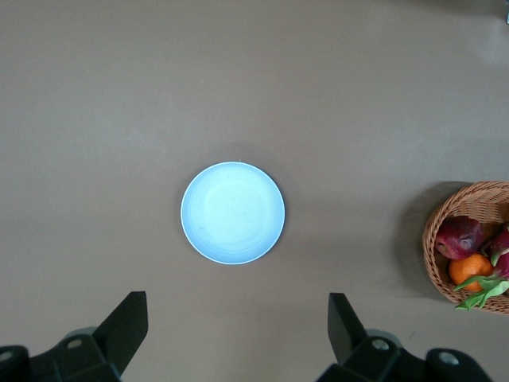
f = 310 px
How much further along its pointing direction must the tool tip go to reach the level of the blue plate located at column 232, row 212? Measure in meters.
0.442 m from the fingertips.
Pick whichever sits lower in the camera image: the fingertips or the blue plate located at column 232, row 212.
In the camera image, the fingertips appear lower than the blue plate located at column 232, row 212.
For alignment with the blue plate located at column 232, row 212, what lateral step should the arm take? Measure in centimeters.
I'd say 3.8 cm to the left.
